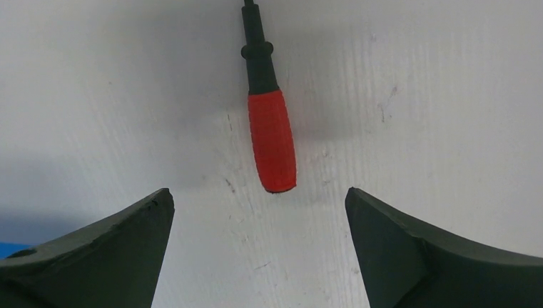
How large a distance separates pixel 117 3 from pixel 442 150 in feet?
0.66

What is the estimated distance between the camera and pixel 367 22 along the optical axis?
6.31 inches

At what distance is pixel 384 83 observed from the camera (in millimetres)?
172

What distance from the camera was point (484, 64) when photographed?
16.8 cm

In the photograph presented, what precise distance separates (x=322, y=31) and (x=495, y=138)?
0.12 m

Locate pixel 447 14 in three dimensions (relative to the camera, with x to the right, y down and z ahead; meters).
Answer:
(0.090, -0.071, 0.159)

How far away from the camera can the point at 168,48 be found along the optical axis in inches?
6.54

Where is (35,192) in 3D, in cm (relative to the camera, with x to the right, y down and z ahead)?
(-15.8, 2.6, 20.0)

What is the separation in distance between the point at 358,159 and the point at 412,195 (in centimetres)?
4.5

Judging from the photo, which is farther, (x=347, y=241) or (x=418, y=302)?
(x=347, y=241)

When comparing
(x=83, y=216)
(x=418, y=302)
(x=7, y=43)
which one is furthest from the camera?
(x=83, y=216)

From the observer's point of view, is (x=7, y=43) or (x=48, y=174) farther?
(x=48, y=174)

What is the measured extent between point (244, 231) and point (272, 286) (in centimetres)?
5.2

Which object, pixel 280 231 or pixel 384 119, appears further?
pixel 280 231

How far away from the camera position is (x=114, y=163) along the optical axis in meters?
0.19

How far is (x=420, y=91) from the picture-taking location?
17.4 centimetres

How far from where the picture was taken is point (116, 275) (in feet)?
0.29

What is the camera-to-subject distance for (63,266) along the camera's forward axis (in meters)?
0.07

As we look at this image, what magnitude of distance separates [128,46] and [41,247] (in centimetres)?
12.5

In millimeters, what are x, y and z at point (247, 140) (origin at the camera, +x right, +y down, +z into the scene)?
(-14, -8, 185)

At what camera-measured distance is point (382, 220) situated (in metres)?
0.10

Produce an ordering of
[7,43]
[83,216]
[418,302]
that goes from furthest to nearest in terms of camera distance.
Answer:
[83,216] → [7,43] → [418,302]

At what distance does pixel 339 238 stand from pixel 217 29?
6.02 inches
